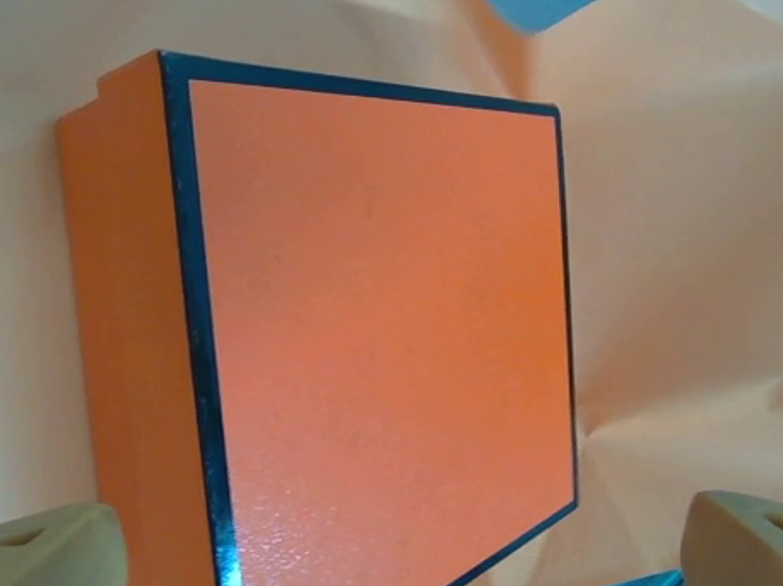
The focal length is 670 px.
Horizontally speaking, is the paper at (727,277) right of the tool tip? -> yes
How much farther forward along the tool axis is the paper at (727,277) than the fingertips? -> 189 mm
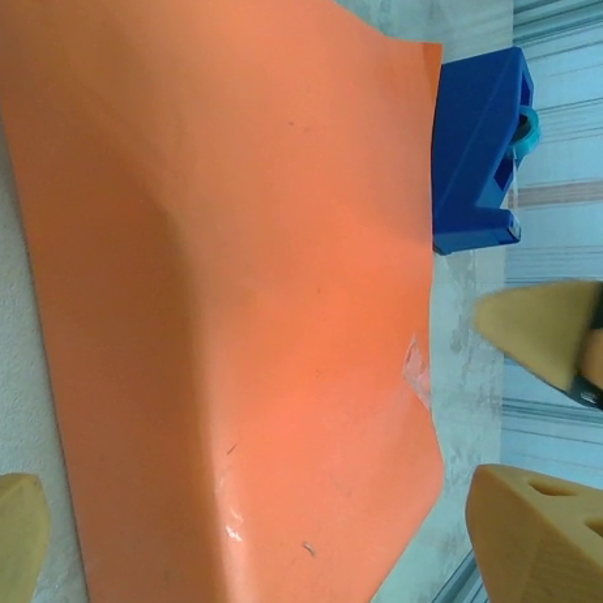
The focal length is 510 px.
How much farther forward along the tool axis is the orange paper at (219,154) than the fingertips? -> 53 mm
